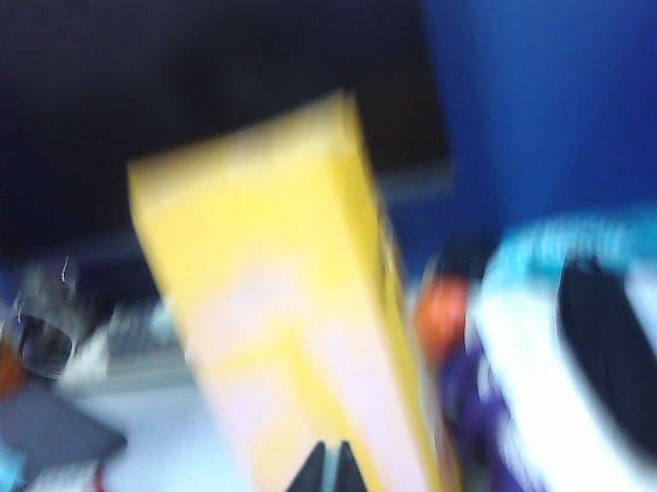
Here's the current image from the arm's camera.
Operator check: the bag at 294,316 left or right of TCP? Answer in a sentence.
To bring the tool in line with the bag at 294,316, nudge it left.
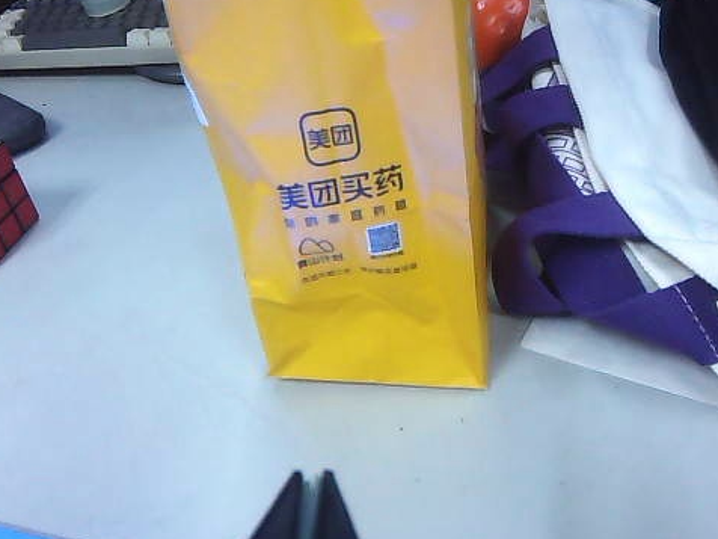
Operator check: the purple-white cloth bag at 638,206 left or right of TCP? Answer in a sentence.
To bring the tool in line with the purple-white cloth bag at 638,206, nudge it right.
